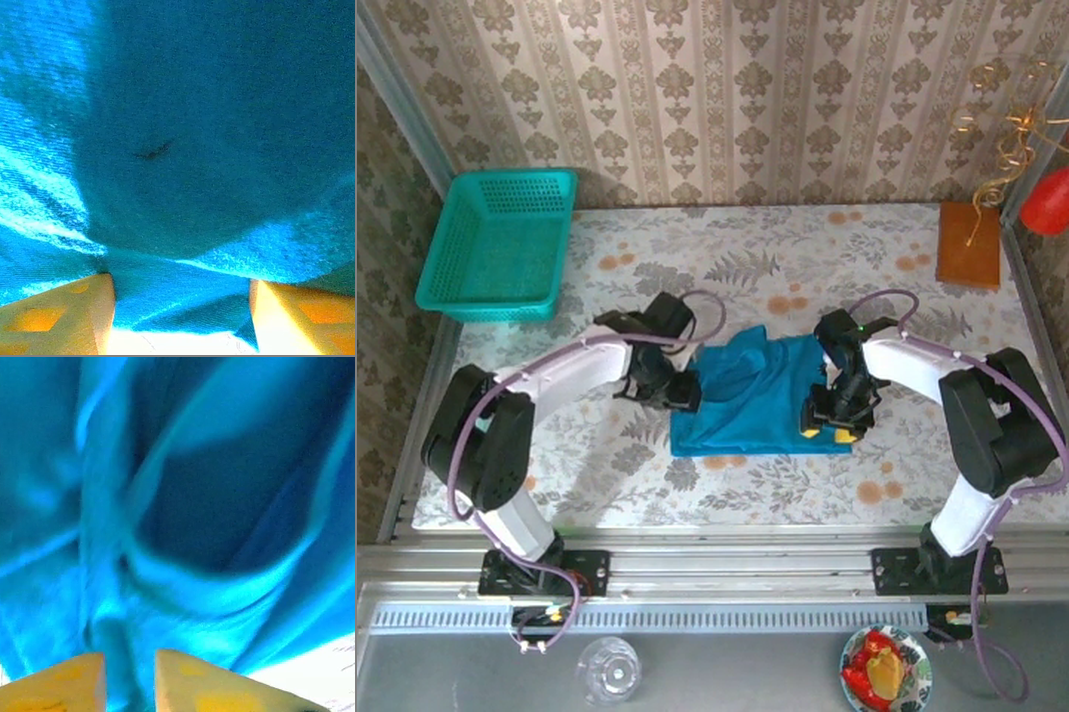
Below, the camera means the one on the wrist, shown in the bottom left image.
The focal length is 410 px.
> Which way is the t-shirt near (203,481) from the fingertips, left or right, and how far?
0.9 inches to the right.
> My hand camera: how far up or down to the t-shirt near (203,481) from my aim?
1.1 inches up.
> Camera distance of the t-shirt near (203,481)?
5.0 inches.
